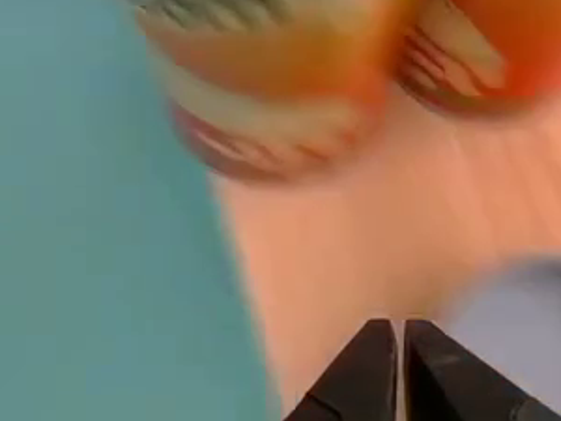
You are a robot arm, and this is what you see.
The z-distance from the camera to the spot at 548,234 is 17.2 centimetres.
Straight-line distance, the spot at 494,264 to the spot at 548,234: 1.9 centimetres.
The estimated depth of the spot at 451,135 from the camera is 18.5 centimetres.
